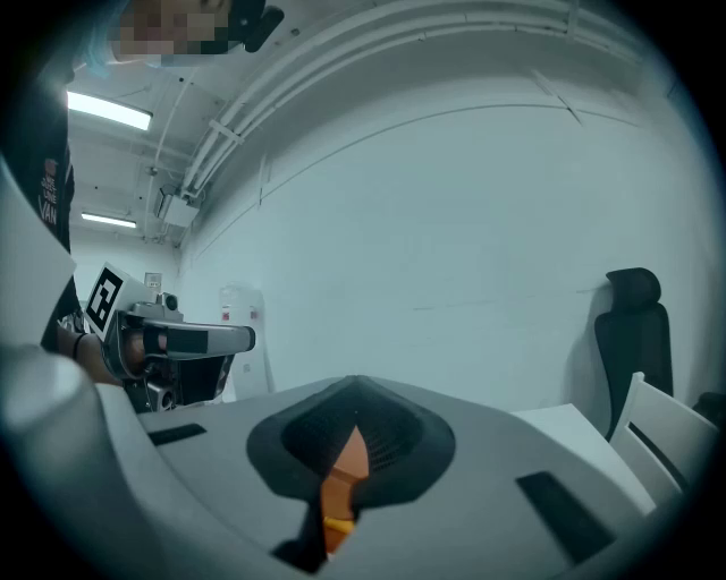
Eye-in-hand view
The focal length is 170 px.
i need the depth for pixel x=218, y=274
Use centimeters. About 171.6 cm.
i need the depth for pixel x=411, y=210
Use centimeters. About 74.1 cm.
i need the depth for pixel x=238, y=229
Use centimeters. About 152.0 cm.
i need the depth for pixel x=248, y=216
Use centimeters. About 143.3 cm.
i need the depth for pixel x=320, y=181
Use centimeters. About 101.6 cm.
